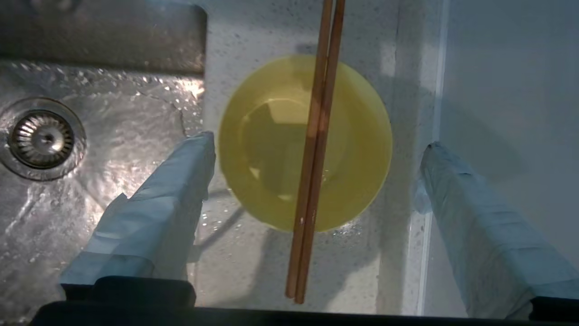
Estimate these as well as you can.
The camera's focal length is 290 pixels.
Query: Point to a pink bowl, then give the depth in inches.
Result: not in frame
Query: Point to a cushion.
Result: not in this picture
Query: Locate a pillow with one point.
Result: no pillow in this image
